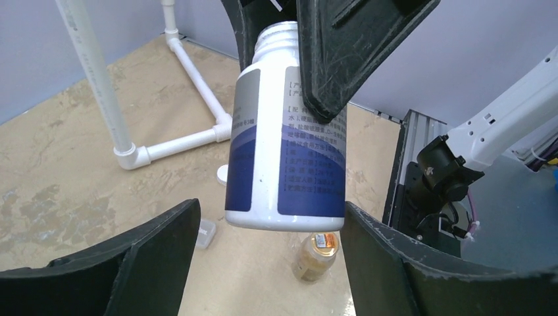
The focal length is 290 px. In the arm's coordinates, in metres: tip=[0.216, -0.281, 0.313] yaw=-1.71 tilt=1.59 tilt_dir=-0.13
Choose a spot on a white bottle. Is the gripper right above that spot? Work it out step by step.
White bottle: pixel (285, 176)
Spot straight below the gripper: (268, 206)
Offset right in the image ≈ 0.002 m
Offset up in the image ≈ -0.019 m, ignoring height (the point only appears above the landing spot because of the viewpoint)
Image right, in the arm's axes = (cos(yaw), sin(yaw)) = (cos(-1.71), sin(-1.71)) = (-0.139, -0.990)
Image up, in the arm's axes = (-sin(yaw), cos(yaw)) = (0.990, -0.139)
Move = offset right × image right + offset up × image up = 0.002 × (-0.139, -0.990) + (-0.019) × (0.990, -0.139) = (-0.019, 0.001) m
New position = tip + move = (0.216, -0.281) + (-0.019, 0.001) = (0.197, -0.280) m
Length of the move = √((-0.019)² + 0.001²) = 0.019 m
Lined up (within 0.02 m)? 0.019 < 0.02, so yes
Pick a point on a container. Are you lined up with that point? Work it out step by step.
Container: pixel (316, 253)
Spot straight below the gripper: (268, 206)
Offset right in the image ≈ 0.079 m
Offset up in the image ≈ 0.075 m, ignoring height (the point only appears below the landing spot because of the viewpoint)
Image right, in the arm's axes = (cos(yaw), sin(yaw)) = (cos(-1.71), sin(-1.71)) = (-0.139, -0.990)
Image up, in the arm's axes = (-sin(yaw), cos(yaw)) = (0.990, -0.139)
Move = offset right × image right + offset up × image up = 0.079 × (-0.139, -0.990) + 0.075 × (0.990, -0.139) = (0.063, -0.089) m
New position = tip + move = (0.216, -0.281) + (0.063, -0.089) = (0.279, -0.370) m
Length of the move = √(0.063² + (-0.089)²) = 0.109 m
Lined up (within 0.02 m)? 0.109 ≥ 0.02, so no
